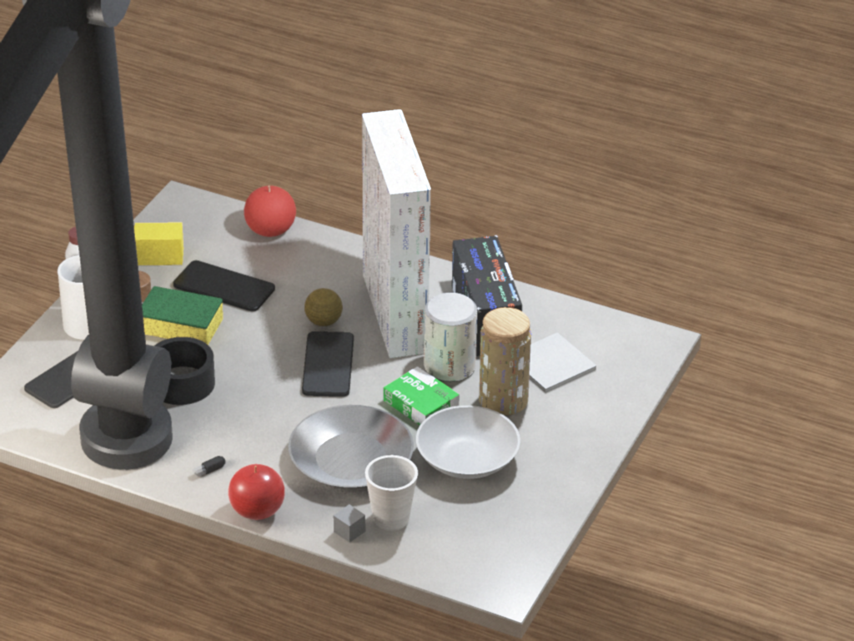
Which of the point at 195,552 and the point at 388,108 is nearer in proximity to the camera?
the point at 195,552

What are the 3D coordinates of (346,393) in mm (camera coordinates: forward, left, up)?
(3631, 114, -104)

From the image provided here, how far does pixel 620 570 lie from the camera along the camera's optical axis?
423.9 centimetres

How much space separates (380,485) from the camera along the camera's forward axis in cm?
342.9

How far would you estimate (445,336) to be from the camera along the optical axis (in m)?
3.609

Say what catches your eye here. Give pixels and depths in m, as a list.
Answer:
- bowl (468, 441): 3.557 m

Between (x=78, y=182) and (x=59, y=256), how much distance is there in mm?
1695

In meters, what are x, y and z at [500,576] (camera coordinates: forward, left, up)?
(3.352, -0.097, -0.335)

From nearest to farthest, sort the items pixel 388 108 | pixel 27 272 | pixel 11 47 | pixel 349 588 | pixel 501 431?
pixel 11 47 < pixel 501 431 < pixel 349 588 < pixel 27 272 < pixel 388 108

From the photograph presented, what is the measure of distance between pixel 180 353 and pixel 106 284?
0.360 m

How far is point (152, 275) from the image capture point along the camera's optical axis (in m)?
3.852

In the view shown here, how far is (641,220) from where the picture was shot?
5014 mm

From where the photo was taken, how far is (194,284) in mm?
3824

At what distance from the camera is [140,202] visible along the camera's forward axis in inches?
198.54

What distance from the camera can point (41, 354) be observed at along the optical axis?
3.702 meters

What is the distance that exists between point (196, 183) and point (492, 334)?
66.72 inches

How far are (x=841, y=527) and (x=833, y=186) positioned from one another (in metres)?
1.007

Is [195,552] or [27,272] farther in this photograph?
[27,272]
